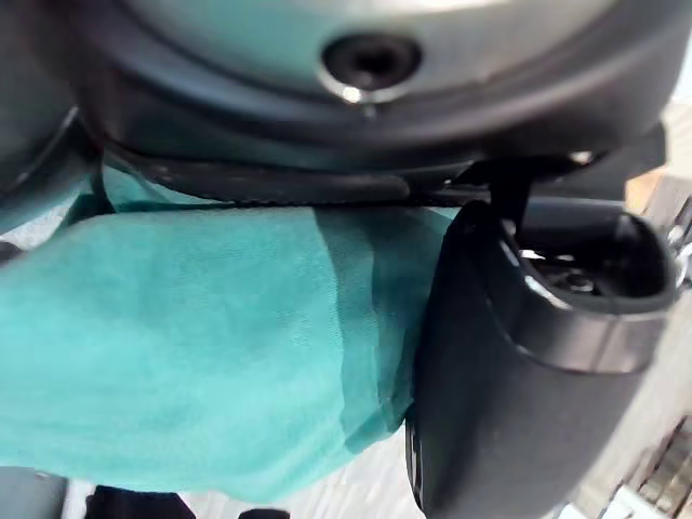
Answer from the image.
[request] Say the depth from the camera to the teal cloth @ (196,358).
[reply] 7.2 cm.
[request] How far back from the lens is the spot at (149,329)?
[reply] 6.8 cm.
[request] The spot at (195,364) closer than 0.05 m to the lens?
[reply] No.
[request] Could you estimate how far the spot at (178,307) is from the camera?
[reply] 7.0 cm.
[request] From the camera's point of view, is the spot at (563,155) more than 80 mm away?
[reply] No.
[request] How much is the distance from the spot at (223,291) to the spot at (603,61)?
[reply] 7.5 cm.
